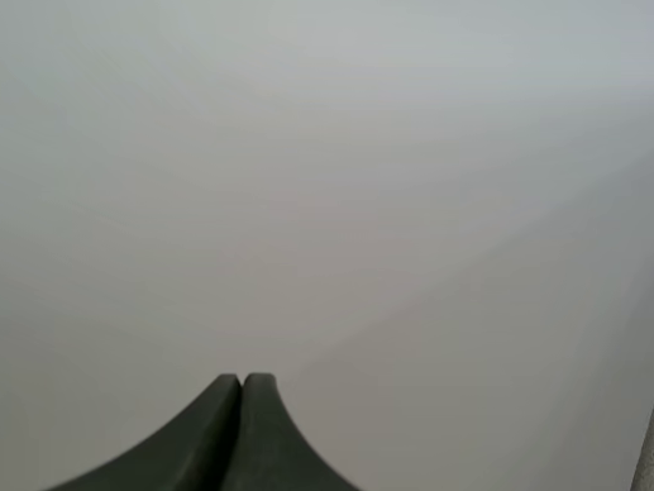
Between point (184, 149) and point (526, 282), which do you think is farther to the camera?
point (526, 282)

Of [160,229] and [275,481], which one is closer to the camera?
[275,481]

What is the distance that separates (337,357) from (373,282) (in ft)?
0.19

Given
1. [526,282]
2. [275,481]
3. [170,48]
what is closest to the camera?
[275,481]

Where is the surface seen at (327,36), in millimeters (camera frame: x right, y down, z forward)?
(0, -125, 297)

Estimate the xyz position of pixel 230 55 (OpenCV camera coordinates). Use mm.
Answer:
(-56, -110, 284)

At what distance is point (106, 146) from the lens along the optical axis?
0.902ft

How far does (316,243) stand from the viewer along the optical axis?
1.043 ft

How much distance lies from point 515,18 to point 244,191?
0.677 feet

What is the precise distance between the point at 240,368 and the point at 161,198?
12.2 centimetres

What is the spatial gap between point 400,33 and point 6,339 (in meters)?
0.30

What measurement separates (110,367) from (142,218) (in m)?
0.10

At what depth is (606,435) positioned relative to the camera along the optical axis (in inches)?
15.74

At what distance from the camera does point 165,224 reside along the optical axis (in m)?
0.29

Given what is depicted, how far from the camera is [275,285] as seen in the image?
0.32m

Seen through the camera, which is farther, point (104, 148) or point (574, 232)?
point (574, 232)

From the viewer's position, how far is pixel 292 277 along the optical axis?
0.32 m

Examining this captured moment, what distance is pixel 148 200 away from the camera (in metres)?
0.29

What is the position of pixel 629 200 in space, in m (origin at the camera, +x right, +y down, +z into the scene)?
(0.219, -0.032, 0.367)

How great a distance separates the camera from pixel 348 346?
1.106 ft

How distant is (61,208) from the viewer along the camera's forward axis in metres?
0.28

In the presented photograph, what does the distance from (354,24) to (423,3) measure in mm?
46

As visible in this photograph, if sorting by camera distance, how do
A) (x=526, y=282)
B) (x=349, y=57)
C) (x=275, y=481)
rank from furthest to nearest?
(x=526, y=282), (x=349, y=57), (x=275, y=481)
